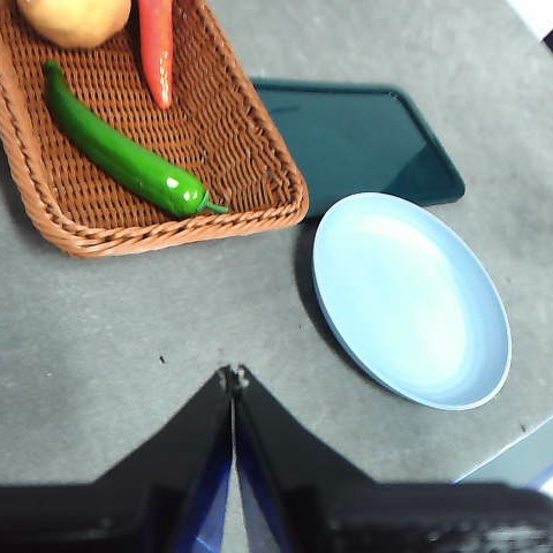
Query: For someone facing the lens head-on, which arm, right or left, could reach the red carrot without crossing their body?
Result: right
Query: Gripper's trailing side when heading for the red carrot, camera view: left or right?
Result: right
